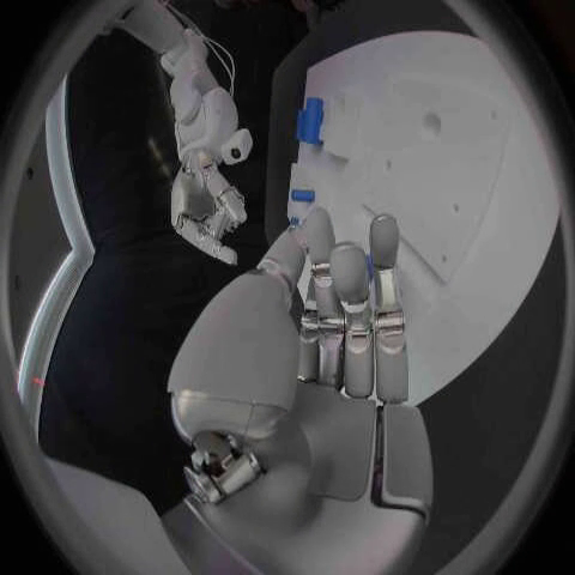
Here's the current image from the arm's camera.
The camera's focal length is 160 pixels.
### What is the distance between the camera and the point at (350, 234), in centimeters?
Approx. 18.4 centimeters.

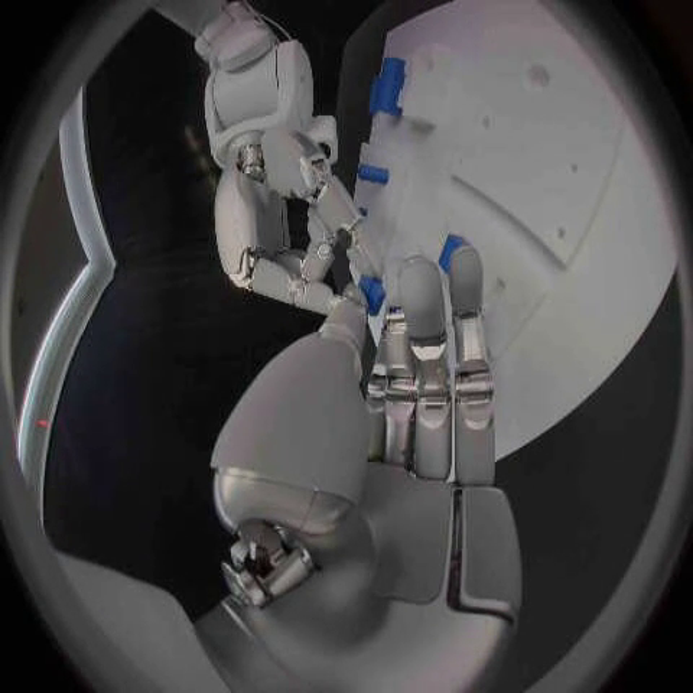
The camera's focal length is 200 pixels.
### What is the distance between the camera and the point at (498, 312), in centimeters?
Approx. 10.4 centimeters.

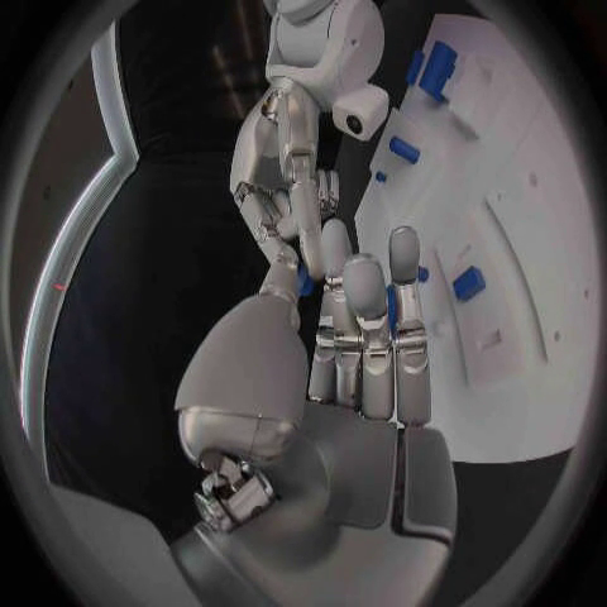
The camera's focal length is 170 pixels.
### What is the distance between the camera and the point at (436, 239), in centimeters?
Approx. 13.8 centimeters.

